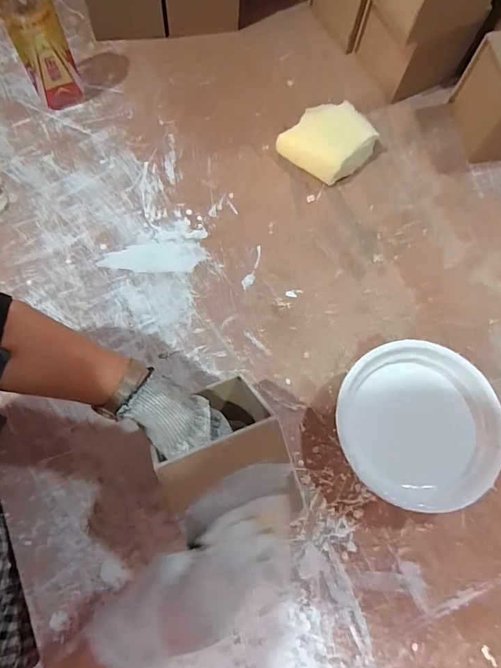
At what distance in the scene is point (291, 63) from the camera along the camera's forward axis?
672 millimetres

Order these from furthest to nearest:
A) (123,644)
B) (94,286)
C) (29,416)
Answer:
(94,286) → (29,416) → (123,644)

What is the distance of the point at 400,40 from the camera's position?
561 mm

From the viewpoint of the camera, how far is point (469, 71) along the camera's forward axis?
620 millimetres

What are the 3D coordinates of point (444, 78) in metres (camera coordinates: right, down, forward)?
(0.283, -0.377, 0.670)

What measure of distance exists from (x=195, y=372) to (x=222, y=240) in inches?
7.16

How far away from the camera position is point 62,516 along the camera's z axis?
47.3cm

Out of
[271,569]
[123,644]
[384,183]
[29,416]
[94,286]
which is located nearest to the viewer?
[123,644]

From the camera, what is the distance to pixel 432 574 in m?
0.488

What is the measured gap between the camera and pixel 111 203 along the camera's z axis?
0.590 m

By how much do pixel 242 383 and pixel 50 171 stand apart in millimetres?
412

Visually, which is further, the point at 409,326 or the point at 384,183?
the point at 384,183

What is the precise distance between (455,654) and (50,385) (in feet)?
1.576

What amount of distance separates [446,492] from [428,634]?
0.492ft

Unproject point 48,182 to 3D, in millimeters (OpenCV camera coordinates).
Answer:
(-282, -209, 593)

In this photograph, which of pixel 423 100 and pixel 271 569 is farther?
pixel 423 100

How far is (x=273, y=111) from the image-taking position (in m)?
0.647

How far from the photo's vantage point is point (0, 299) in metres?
0.341

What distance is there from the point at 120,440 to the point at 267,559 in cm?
21.3

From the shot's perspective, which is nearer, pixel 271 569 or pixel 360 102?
pixel 271 569

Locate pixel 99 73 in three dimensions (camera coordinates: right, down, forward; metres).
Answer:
(-0.232, -0.397, 0.656)

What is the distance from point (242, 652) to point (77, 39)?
2.808 feet

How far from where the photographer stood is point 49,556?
0.460 meters
